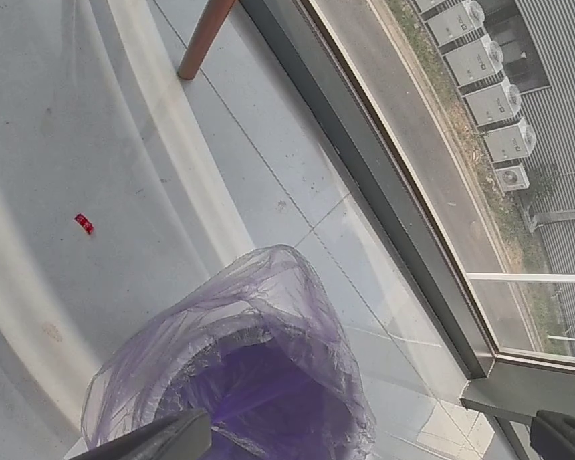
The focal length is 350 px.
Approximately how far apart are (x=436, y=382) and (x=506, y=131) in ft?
2.17

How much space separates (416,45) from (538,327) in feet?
2.34

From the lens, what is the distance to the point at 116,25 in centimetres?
48.0

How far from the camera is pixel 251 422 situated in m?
0.40

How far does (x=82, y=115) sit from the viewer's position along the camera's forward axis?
45.9 cm

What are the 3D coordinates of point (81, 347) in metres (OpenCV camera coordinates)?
(-0.289, 0.154, 0.440)

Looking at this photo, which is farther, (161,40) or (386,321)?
(386,321)

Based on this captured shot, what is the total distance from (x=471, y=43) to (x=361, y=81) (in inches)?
9.00

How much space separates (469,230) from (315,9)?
54.9 centimetres

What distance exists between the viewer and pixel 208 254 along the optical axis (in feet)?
1.79

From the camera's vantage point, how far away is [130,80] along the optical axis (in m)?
0.49

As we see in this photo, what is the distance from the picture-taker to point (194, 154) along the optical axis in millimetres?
540

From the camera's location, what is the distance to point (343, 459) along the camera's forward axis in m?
0.32

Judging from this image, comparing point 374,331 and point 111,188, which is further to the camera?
point 374,331

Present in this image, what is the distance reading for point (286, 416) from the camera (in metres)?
0.38

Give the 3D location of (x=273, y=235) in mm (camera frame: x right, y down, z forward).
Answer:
(-25, 9, 603)

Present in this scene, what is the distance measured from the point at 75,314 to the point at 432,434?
0.89m

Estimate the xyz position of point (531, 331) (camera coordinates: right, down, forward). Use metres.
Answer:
(0.618, 0.260, 0.723)

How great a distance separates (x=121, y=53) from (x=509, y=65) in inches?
23.13

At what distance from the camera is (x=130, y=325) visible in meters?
0.48
